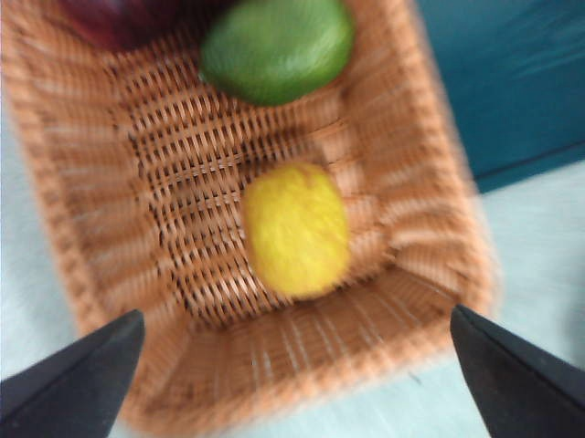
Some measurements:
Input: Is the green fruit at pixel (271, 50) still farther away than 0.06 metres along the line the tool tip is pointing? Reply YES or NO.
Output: YES
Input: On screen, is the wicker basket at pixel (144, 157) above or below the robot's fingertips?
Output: above
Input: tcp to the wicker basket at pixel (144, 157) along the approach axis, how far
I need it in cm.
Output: around 13.8 centimetres
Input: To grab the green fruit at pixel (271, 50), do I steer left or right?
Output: left
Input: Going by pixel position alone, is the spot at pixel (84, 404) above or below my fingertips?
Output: below
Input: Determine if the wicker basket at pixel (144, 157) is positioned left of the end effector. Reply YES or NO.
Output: YES
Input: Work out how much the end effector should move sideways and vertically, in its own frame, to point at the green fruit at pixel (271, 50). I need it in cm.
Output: left 1.5 centimetres, up 7.7 centimetres
